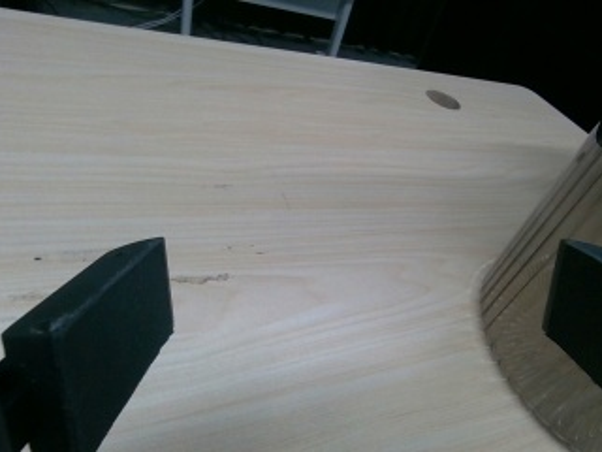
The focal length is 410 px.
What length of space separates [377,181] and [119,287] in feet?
1.00

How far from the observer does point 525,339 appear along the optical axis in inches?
8.79

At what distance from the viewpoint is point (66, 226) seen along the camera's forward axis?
245 mm

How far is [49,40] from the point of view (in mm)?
391

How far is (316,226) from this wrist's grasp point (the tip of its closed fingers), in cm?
18.3

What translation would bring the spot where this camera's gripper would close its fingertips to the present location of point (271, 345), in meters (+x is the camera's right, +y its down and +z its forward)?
(-0.031, 0.057, 0.108)

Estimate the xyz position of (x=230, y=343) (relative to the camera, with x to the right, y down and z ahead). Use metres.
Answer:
(-0.037, 0.062, 0.217)

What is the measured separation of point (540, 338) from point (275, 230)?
173 millimetres

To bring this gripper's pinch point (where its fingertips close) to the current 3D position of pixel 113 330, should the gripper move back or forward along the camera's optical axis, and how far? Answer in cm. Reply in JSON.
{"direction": "back", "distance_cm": 4.3}

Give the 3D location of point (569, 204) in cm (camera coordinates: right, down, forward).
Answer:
(13.5, -1.1, 19.7)

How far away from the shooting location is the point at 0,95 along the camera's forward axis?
1.040 feet

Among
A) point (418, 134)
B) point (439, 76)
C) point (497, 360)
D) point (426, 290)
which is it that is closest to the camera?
point (497, 360)

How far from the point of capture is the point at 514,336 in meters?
0.23

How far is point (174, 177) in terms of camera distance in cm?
29.6

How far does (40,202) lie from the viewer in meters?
0.25

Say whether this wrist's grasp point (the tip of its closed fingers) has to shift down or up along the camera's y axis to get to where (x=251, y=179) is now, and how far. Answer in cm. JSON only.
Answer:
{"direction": "up", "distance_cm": 4.3}

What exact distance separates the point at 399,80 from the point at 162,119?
33.4 cm

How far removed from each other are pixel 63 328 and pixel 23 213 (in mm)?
226

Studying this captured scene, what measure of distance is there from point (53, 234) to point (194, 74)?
0.771 ft

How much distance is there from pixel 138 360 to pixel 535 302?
0.694ft

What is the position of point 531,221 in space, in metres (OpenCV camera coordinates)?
(0.133, -0.003, 0.228)

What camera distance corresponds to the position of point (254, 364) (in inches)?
8.32

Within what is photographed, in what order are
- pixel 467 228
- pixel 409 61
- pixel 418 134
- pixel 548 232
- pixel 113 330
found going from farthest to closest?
pixel 409 61
pixel 418 134
pixel 467 228
pixel 548 232
pixel 113 330

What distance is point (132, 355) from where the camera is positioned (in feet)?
0.25

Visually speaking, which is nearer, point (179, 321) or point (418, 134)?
point (179, 321)

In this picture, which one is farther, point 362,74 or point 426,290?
point 362,74

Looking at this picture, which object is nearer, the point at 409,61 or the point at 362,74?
the point at 362,74
